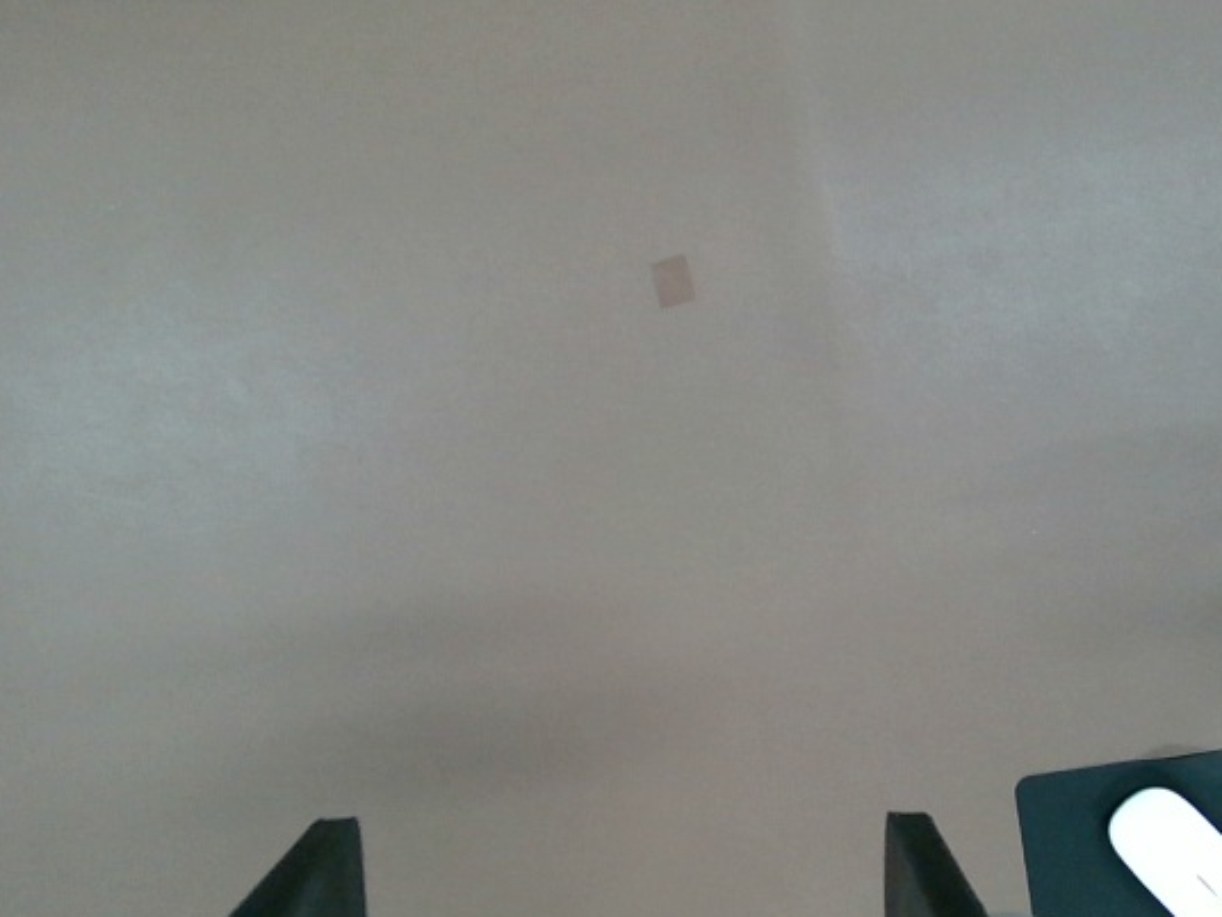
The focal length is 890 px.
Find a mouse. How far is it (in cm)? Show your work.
Pixel: (1170, 847)
Edges: (1154, 894), (1217, 831)
Apparent size = √((1217 − 1154)² + (894 − 831)²) = 89 px
True size ≈ 5.7 cm
Depth = focal length × true size ÷ apparent size = 890 × 5.7 ÷ 89 = 57.0 cm
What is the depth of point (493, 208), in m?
0.562
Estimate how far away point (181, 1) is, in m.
0.557
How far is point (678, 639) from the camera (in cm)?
58.3
